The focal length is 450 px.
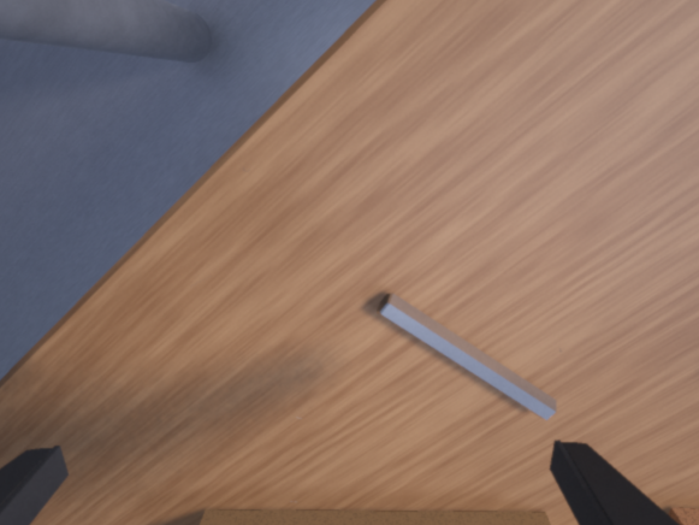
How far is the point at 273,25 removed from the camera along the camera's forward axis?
2.825ft

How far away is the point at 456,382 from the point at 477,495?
0.05 m

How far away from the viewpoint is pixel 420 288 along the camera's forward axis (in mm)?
134

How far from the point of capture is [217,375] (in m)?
0.15

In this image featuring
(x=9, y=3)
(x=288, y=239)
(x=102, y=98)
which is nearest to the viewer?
(x=288, y=239)

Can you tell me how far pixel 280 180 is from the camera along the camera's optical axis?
0.409ft

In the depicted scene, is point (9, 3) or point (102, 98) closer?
point (9, 3)

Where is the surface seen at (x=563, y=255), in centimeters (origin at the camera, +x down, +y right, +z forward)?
(-0.2, 6.2, 12.8)

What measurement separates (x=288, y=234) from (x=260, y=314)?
0.03 m

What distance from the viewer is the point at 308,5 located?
2.773ft

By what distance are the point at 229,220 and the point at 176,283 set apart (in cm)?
2.7

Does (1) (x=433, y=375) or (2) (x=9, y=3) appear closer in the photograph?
(1) (x=433, y=375)

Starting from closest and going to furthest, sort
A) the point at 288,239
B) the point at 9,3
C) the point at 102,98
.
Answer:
the point at 288,239, the point at 9,3, the point at 102,98

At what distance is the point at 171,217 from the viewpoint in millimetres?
130

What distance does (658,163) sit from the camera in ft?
0.39

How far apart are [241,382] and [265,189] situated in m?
0.07

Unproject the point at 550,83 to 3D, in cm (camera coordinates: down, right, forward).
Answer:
(-4.5, 5.0, 11.2)

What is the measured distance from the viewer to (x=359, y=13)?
84.5 centimetres

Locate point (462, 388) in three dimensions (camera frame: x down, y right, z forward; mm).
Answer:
(42, 37, 147)

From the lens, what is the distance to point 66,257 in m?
1.06

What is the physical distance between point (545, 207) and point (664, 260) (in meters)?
0.04

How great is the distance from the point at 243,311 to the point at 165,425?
0.06 metres
